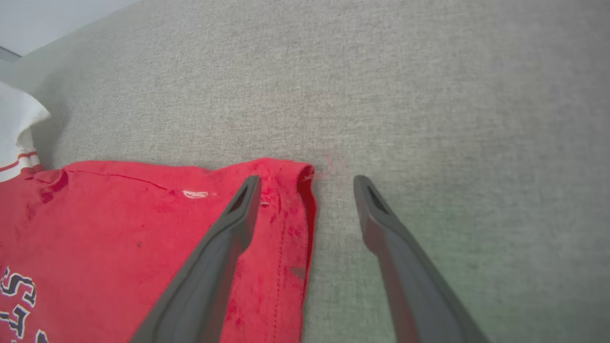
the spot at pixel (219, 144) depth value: 15.7 centimetres.
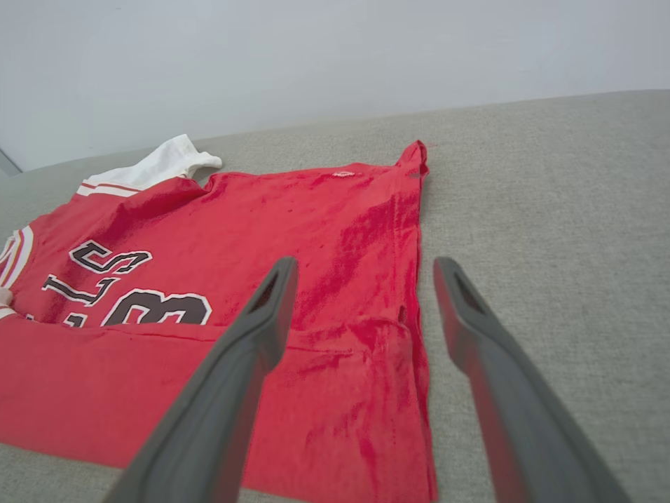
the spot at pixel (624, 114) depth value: 30.3 centimetres.
